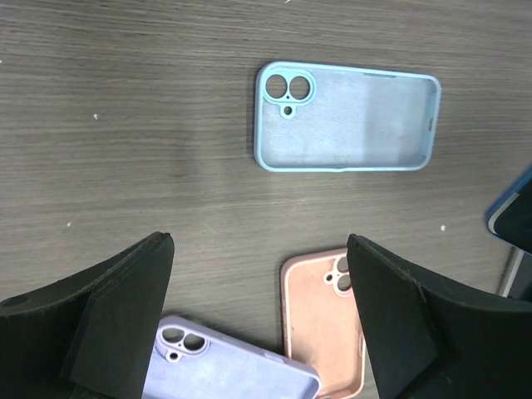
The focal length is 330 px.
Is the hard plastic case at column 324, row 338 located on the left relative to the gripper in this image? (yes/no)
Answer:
no
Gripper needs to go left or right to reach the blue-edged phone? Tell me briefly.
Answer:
The blue-edged phone lies to the gripper's right.
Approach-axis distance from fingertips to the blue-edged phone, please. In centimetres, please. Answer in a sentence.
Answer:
The forward offset of the blue-edged phone from the gripper's fingertips along the approach axis is 3.2cm.
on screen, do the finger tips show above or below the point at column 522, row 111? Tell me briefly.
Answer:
In the 2D image, the finger tips are below the point at column 522, row 111.
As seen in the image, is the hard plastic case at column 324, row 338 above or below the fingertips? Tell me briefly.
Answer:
In the image, the hard plastic case at column 324, row 338 is below the fingertips.
